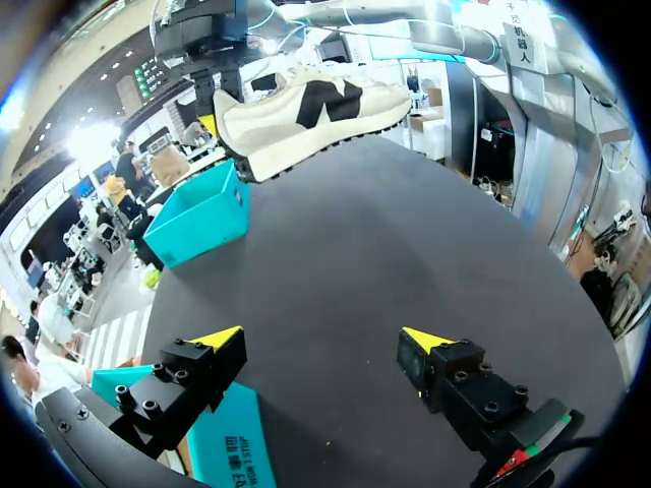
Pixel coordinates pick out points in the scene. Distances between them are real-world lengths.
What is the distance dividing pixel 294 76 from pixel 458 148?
2194 millimetres

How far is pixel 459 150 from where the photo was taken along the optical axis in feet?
5.559

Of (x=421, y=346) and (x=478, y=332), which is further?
(x=478, y=332)

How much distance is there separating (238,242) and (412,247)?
0.430 metres

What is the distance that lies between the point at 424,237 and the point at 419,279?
0.107 metres

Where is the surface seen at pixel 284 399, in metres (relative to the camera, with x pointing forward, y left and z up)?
(0.248, 0.055, -0.212)

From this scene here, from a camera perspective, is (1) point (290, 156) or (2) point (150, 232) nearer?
(1) point (290, 156)

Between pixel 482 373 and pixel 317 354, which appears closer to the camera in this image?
pixel 482 373

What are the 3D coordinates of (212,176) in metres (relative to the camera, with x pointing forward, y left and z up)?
(0.759, 0.453, 0.297)

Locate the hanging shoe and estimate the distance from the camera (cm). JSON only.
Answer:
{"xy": [304, 111], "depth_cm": 19.7}

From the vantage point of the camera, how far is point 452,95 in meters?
1.309

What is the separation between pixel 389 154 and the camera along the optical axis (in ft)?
2.420

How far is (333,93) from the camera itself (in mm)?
199

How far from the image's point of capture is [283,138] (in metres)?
0.206

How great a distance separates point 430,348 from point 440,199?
19.73 inches

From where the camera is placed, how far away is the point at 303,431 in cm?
20.8

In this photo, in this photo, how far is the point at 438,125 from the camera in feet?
5.328

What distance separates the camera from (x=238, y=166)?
0.220 m
